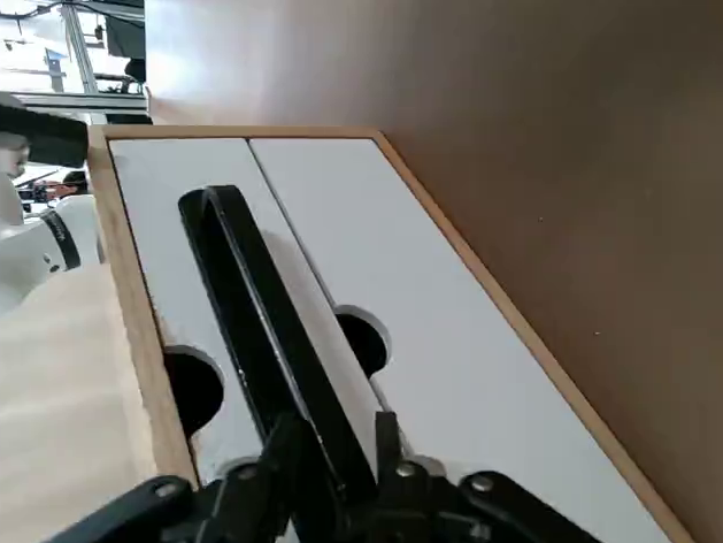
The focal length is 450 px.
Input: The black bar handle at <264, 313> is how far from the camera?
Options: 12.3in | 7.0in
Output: 7.0in
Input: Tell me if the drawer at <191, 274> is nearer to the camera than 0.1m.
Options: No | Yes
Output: No
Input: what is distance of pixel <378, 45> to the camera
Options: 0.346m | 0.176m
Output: 0.346m
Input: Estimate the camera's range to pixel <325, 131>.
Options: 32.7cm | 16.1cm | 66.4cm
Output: 32.7cm
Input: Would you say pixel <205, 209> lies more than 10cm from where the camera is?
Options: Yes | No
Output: Yes
